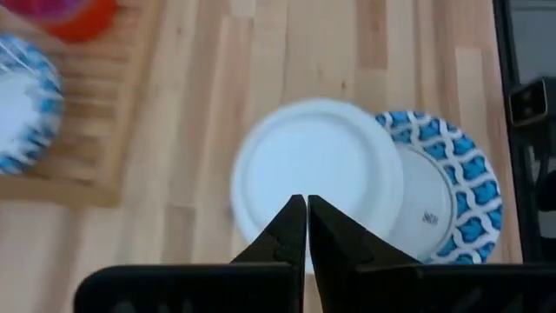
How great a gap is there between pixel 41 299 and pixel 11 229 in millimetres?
92

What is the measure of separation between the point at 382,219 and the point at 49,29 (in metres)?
0.457

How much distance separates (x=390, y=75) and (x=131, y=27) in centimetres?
36.1

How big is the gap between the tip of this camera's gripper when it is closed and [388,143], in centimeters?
21.9

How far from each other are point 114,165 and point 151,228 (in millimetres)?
86

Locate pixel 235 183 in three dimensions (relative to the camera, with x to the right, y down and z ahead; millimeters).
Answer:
(-50, 26, 316)

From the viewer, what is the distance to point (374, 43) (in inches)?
14.79

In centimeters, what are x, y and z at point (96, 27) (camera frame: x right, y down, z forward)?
(-24.4, -17.6, 37.0)

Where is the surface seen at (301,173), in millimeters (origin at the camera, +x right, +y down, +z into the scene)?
(22, 14, 295)

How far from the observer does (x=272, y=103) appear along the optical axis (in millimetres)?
359

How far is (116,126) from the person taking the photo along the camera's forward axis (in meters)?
0.338

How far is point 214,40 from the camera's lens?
0.384 metres

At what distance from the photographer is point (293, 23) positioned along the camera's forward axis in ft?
1.269

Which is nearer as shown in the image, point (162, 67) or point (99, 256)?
point (99, 256)

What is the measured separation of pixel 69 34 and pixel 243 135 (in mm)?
260

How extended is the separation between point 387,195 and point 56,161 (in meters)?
0.399

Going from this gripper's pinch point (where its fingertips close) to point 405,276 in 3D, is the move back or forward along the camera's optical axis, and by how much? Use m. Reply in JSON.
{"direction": "back", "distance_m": 0.070}

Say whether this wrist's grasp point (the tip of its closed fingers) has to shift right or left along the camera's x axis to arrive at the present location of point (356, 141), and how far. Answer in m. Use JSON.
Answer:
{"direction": "right", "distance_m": 0.070}

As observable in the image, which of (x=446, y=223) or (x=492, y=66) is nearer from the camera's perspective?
(x=446, y=223)

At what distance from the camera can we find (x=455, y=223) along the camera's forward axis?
0.300 m

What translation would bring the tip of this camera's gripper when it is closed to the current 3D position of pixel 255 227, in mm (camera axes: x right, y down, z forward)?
(-36, 53, 189)

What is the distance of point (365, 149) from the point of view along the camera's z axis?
0.974ft

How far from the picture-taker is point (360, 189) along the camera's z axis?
294mm

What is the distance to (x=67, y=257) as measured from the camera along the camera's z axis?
32.0 centimetres
